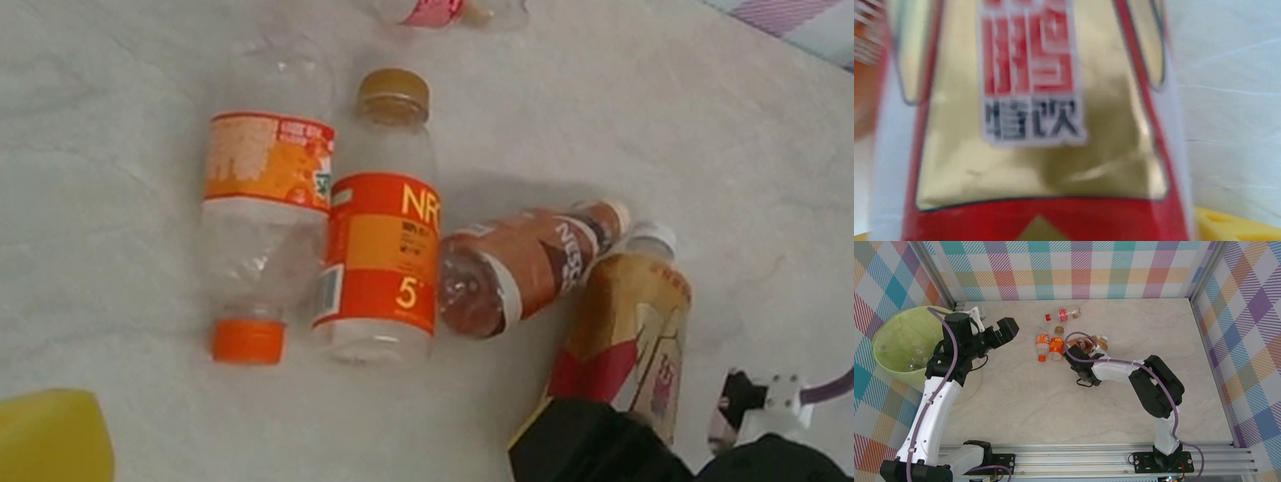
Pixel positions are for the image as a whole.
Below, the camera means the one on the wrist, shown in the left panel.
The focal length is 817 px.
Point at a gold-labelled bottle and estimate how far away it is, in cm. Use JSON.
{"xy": [629, 329], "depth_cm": 46.3}
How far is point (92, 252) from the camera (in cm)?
35.9
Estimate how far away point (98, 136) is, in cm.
38.0
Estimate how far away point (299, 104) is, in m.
0.389
